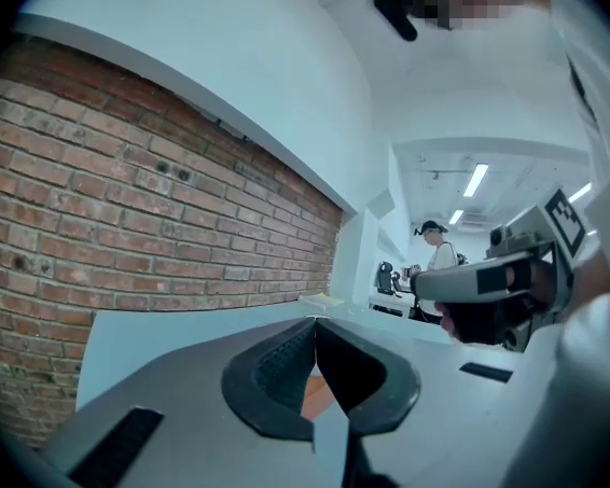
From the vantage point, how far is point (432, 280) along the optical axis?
105mm

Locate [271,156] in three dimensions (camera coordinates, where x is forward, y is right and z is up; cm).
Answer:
(66.9, -15.4, 39.1)

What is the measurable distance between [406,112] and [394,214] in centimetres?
153.0

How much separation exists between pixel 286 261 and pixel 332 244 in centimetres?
46.7

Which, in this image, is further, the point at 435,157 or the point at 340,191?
the point at 435,157

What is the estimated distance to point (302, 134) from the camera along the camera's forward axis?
61.3 centimetres

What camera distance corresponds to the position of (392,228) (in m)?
2.245

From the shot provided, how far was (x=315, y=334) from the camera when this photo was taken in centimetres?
10.2

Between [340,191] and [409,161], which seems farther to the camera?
[409,161]

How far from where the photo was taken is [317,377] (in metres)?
0.228

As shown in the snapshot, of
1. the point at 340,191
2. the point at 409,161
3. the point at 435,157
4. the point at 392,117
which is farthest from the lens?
the point at 409,161

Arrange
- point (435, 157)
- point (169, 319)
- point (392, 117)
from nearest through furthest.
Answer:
point (169, 319)
point (392, 117)
point (435, 157)

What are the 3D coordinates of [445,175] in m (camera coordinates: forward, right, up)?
(2.371, 2.696, 1.325)

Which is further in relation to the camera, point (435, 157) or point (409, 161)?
point (409, 161)

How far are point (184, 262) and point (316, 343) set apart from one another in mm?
526

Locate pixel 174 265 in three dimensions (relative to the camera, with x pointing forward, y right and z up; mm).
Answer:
(426, -404, -68)

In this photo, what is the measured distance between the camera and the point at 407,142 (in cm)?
110.5

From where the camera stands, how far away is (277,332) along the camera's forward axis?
0.287ft

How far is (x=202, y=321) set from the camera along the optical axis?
17.40 inches

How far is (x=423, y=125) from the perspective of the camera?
1.008 meters

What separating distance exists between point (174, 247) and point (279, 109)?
0.603 metres

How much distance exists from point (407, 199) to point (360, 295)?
3.866 meters

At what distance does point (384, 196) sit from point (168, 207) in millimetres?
1260
